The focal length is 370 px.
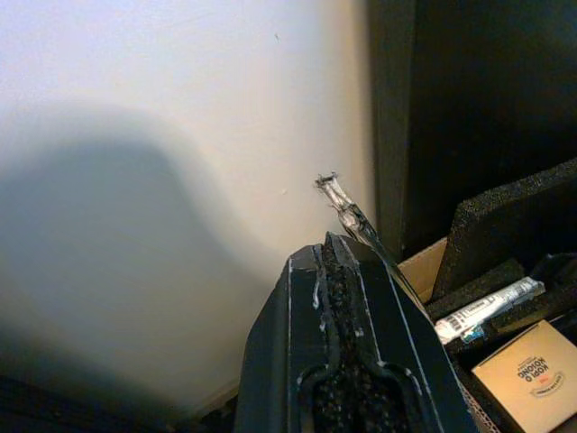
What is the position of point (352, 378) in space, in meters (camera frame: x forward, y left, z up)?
(0.061, -0.010, -0.028)

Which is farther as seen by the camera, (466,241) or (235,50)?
(466,241)

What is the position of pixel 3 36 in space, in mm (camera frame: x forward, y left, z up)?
(229, 182, 111)

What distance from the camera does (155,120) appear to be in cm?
30.8

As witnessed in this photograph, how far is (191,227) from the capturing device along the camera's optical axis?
404mm

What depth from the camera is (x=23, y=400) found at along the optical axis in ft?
1.09

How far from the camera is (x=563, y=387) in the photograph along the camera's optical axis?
13.70 inches

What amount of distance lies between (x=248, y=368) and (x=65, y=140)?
288 millimetres

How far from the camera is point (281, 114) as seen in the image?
0.37m

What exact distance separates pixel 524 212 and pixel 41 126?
45.0cm

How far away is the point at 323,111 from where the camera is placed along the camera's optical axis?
392 millimetres

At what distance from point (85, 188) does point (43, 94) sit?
8.7cm

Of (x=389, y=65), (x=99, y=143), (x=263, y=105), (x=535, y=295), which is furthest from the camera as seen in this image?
(x=535, y=295)

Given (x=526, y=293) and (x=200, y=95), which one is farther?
(x=526, y=293)

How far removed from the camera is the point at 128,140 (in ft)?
1.01

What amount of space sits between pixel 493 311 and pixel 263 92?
33.2 cm

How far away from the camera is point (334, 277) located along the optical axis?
78 millimetres

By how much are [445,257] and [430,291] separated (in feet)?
0.22

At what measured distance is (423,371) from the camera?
2.40 inches

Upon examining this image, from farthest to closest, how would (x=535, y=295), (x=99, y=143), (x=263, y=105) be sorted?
(x=535, y=295) > (x=263, y=105) > (x=99, y=143)

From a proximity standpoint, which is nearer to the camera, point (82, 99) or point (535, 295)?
point (82, 99)

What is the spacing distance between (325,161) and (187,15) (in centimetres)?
22.3

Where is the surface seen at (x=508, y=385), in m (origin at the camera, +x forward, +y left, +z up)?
(0.361, -0.215, -0.172)
